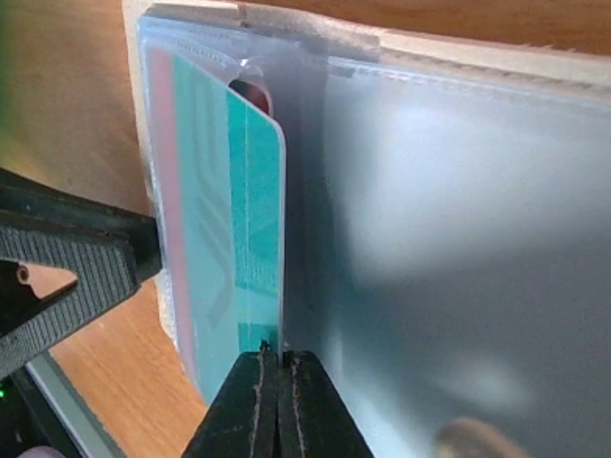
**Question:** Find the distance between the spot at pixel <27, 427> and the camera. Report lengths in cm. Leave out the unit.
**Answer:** 38.1

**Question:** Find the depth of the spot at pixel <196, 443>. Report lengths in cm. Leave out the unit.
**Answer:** 6.8

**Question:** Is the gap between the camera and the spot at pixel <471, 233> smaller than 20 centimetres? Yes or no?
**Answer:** Yes

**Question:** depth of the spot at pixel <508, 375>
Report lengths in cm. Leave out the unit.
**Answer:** 9.3

